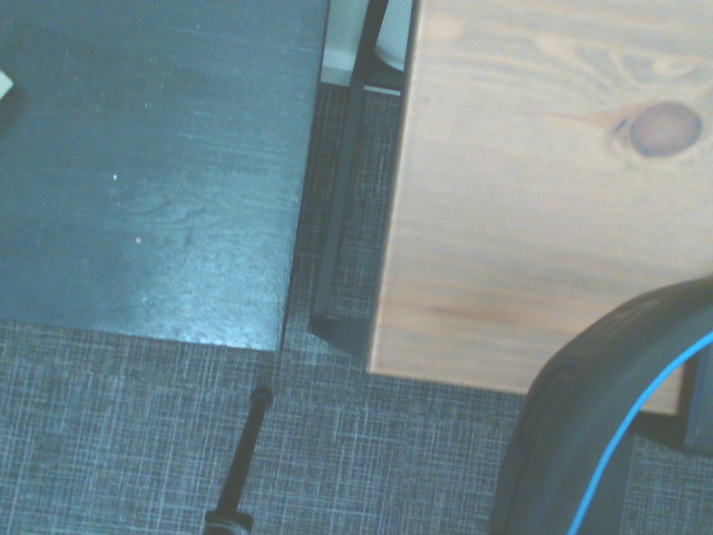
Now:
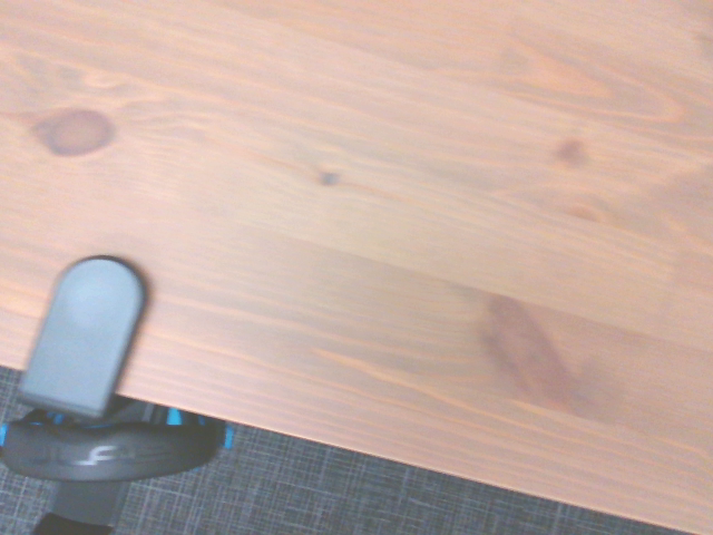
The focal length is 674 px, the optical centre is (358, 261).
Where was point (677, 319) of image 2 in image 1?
out of view
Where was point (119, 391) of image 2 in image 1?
out of view
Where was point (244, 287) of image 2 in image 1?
out of view
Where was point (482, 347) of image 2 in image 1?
out of view
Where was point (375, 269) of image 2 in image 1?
out of view
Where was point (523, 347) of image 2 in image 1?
out of view
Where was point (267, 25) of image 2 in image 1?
out of view
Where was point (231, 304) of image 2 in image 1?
out of view
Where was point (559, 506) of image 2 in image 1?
out of view
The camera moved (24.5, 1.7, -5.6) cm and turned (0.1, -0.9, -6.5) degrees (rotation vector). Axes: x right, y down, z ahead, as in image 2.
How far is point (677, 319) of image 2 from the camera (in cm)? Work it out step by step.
Match in image 1: out of view, so can't triangulate
Depth ≈ 32.7 cm
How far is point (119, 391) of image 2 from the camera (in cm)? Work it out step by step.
Match in image 1: out of view, so can't triangulate
Depth ≈ 30.3 cm
